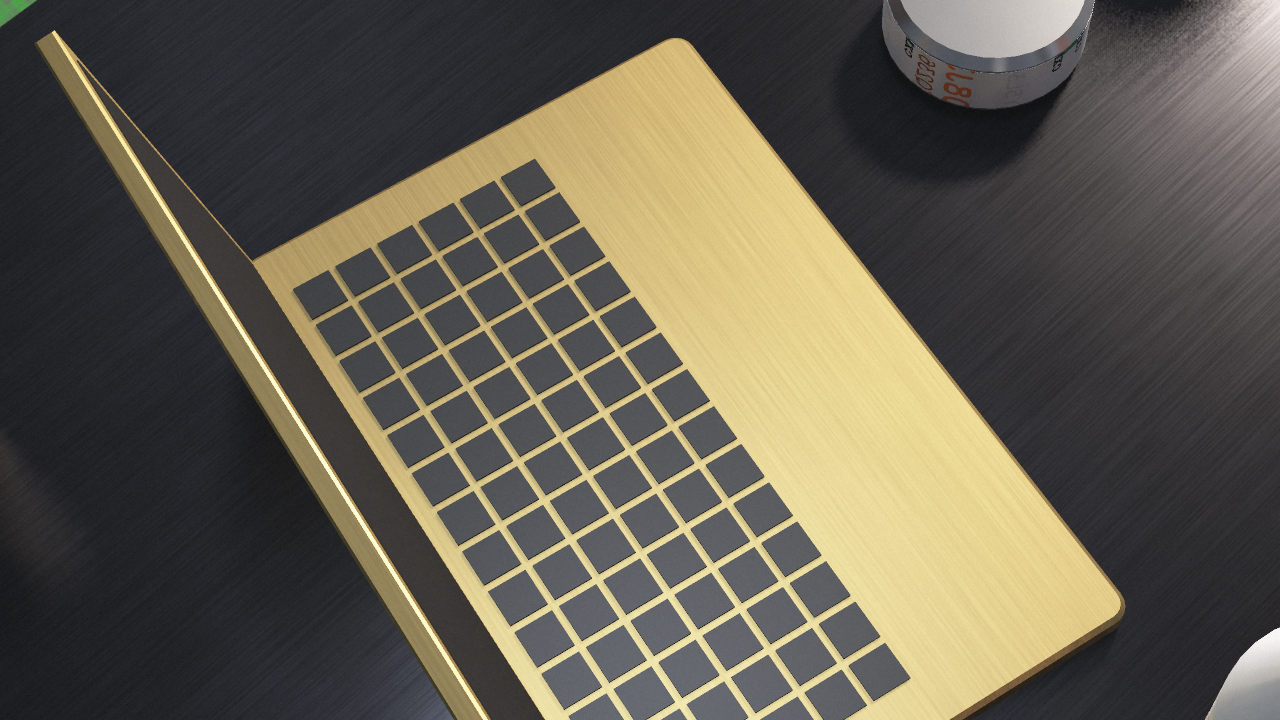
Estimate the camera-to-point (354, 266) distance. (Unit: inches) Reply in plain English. Maybe 37.8 in.
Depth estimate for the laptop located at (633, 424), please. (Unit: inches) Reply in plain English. It's roughly 36.4 in from the lens.
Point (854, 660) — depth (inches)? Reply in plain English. I'd say 34.6 in.
